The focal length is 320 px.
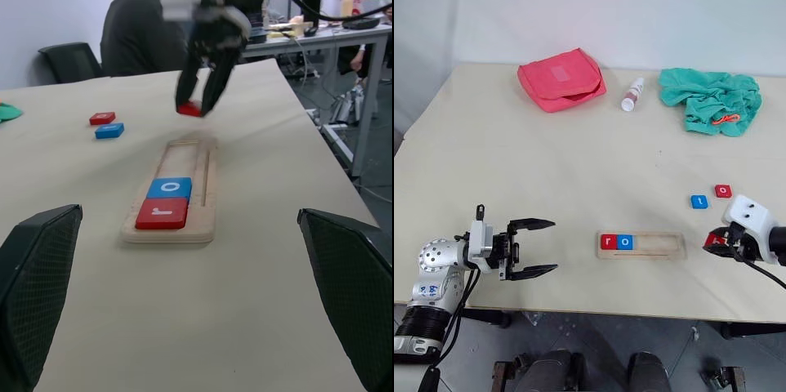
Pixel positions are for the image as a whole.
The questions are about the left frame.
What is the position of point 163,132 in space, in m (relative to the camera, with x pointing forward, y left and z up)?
(0.365, 0.037, 0.072)

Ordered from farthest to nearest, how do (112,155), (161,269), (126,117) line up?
(126,117) > (112,155) > (161,269)

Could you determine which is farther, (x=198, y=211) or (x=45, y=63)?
(x=45, y=63)

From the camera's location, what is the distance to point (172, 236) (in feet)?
0.630

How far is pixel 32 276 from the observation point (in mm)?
63

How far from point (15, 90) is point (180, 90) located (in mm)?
549

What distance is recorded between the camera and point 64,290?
0.084 m

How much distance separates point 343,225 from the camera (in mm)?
82

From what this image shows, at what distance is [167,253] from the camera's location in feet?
0.616

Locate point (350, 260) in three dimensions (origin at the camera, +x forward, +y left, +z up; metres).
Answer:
(0.077, -0.036, -0.015)

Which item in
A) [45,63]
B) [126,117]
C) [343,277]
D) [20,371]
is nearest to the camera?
[20,371]

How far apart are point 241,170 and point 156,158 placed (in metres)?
0.078

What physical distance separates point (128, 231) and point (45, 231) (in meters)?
0.128

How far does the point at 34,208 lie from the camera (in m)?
0.244

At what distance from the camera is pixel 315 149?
11.62 inches

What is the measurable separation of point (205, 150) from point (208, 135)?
5.1 cm

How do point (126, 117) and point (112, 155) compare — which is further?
point (126, 117)

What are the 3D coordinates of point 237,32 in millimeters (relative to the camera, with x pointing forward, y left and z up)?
(285, -36, 143)

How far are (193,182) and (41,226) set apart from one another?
0.177 m

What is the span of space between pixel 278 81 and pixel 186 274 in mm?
431

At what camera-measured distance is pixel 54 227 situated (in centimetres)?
7.6

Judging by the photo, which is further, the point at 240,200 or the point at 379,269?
the point at 240,200

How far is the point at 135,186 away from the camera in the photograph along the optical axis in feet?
0.854
